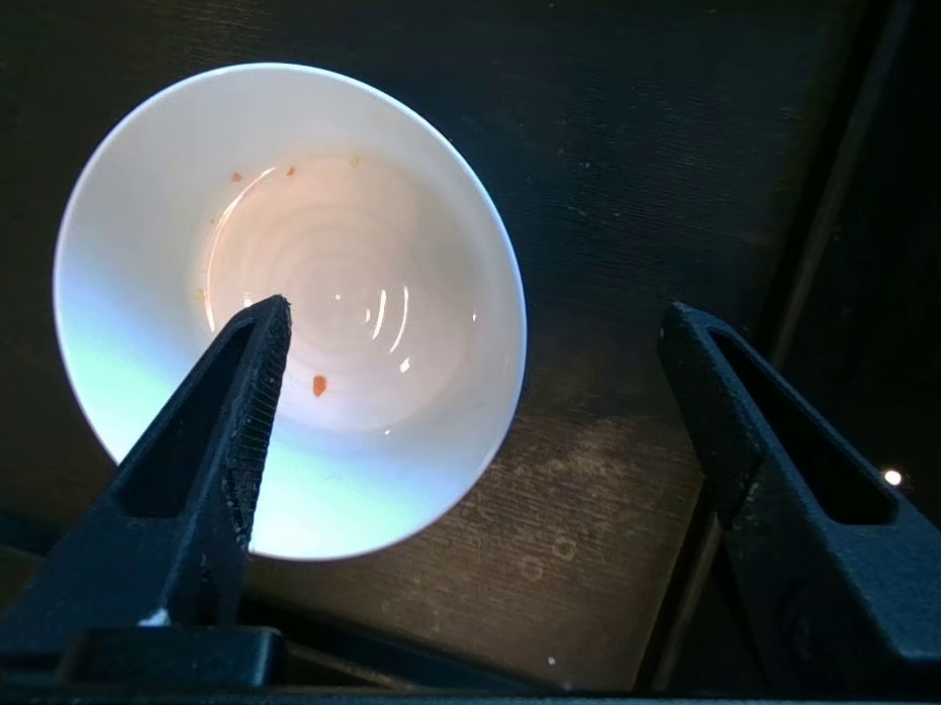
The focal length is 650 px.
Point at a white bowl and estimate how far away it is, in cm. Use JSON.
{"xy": [270, 184], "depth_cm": 19.6}
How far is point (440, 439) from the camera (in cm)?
18.8
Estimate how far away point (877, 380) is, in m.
0.180
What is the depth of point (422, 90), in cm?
18.8
